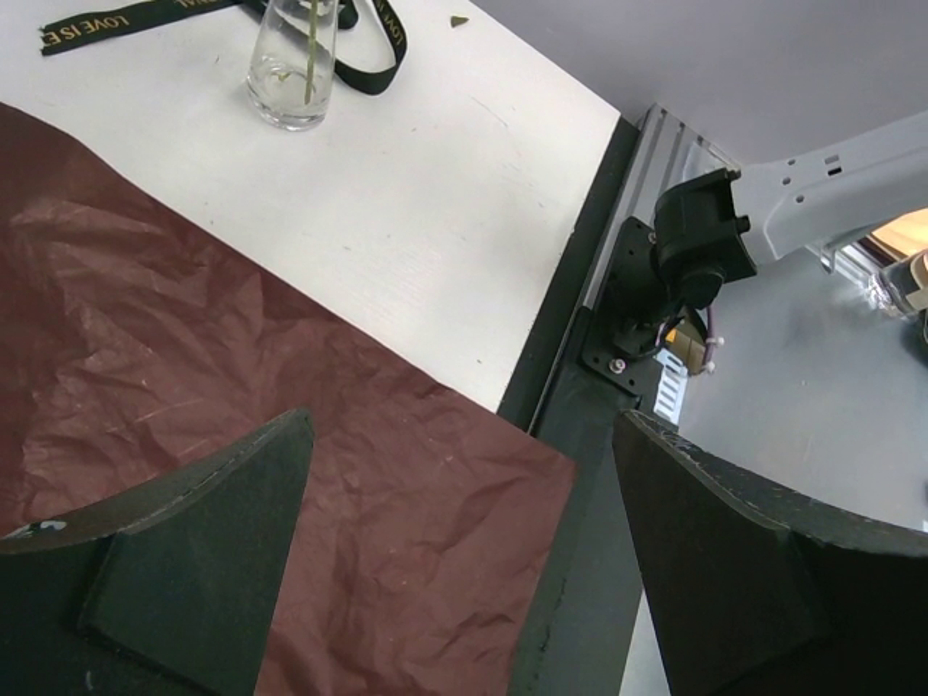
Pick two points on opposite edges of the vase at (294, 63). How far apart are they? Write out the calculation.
True size ≈ 6.5 cm
Opposite edges: (251, 60), (333, 66)
Size in the image = √((333 - 251)² + (66 - 60)²) = 82 px
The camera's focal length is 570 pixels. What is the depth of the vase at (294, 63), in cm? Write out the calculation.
Depth = focal length × true size / size in the image = 570 × 6.5 / 82 = 45.2 cm
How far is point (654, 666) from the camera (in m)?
0.428
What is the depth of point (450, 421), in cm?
43.5
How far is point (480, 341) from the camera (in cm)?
47.9
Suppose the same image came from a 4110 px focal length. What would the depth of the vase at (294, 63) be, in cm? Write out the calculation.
Depth = focal length × true size / size in the image = 4110 × 6.5 / 82 = 325.8 cm
